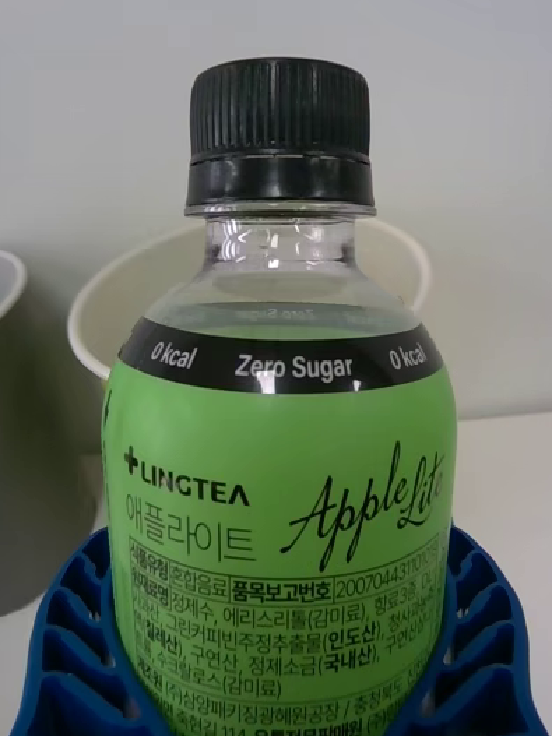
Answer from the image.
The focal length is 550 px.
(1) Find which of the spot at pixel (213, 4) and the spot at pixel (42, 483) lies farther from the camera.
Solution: The spot at pixel (42, 483).
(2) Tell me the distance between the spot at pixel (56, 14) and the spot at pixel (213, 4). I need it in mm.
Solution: 96 millimeters.
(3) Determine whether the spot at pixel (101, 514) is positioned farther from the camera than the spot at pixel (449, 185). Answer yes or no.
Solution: Yes.
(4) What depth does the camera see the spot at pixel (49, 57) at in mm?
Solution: 337 millimeters.
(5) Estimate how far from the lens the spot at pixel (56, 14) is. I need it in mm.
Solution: 322 millimeters.
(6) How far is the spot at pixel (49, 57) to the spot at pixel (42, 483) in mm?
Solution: 293 millimeters.
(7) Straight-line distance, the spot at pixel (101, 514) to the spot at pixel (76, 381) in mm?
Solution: 119 millimeters.
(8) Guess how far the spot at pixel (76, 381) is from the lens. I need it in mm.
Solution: 494 millimeters.
